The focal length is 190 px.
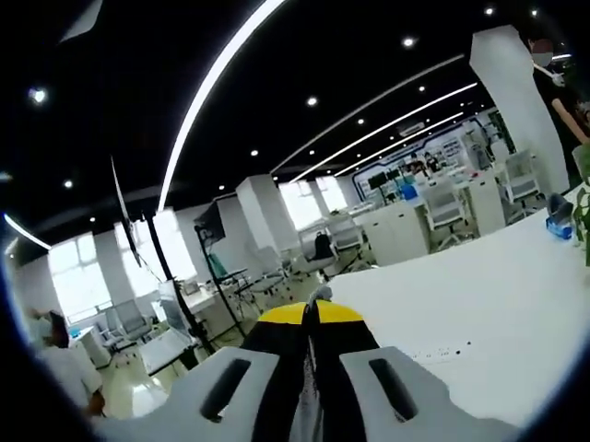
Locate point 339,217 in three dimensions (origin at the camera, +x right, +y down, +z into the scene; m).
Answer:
(0.558, 0.047, 3.050)

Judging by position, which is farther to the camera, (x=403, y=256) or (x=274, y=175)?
(x=274, y=175)

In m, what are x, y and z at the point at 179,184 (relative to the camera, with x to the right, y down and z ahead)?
(-2.792, -0.675, 3.675)

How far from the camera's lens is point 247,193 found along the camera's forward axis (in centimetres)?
472.9

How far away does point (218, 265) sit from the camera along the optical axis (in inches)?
66.98

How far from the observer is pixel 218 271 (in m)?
1.703

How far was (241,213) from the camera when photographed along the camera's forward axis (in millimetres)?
5061

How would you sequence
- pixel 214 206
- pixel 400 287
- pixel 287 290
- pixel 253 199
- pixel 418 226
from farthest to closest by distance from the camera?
pixel 253 199
pixel 287 290
pixel 418 226
pixel 214 206
pixel 400 287

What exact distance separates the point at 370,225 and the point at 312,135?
2420 millimetres

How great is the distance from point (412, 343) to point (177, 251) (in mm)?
4787

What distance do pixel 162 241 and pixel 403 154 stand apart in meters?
6.456

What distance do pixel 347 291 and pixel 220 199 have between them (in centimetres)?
489.6

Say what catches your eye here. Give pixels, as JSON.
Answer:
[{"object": "grey towel", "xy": [319, 295]}, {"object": "table", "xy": [462, 321]}]

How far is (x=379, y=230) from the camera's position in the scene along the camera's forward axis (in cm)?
265.1

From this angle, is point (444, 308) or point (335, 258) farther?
point (335, 258)

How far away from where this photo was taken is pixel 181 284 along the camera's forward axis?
8.154 feet

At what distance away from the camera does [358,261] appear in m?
3.327

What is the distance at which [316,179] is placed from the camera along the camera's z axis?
5108 millimetres
